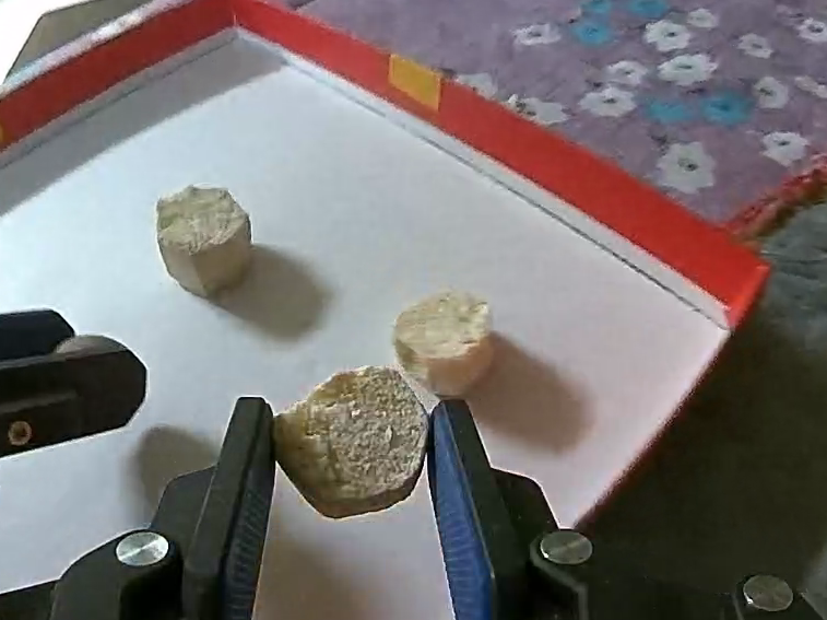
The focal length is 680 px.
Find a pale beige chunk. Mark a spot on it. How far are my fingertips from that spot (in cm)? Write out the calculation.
Where the fingertips would meet: pixel (346, 436), depth ≈ 12.9 cm
Pale beige chunk: pixel (347, 442), depth ≈ 11.8 cm
Ahead = object depth − fingertip depth = 11.8 − 12.9 = -1.1 cm
Right of the fingertips ≈ 0.0 cm
Down from the fingertips ≈ -0.2 cm
Straight-line distance = √(ahead² + right² + down²) = √((-1.1)² + 0.0² + (-0.2)²) = 1.1 cm
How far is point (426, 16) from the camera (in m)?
0.307
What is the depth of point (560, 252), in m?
0.194
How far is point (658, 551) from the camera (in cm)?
13.4
